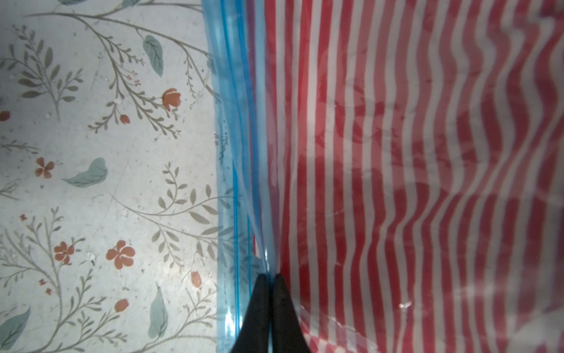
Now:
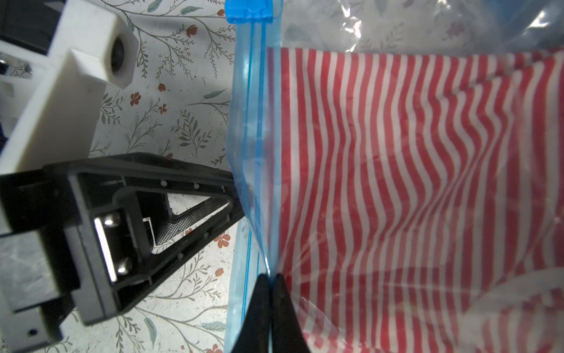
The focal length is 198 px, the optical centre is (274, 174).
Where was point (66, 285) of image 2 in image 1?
moved
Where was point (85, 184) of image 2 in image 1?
moved
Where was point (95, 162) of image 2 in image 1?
moved
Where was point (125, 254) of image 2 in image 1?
moved
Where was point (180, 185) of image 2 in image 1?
moved
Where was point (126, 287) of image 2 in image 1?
moved
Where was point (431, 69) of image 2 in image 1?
out of view
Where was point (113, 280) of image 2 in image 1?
out of view
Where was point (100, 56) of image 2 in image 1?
out of view
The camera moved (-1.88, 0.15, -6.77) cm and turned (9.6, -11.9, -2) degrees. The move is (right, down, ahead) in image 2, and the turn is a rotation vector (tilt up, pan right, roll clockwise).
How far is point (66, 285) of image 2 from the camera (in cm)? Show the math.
Same point in image 1: it moved, so can't triangulate
Depth by eye ≈ 7.6 cm
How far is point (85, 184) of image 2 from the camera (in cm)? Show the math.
Same point in image 1: it moved, so can't triangulate
Depth by eye ≈ 8.0 cm
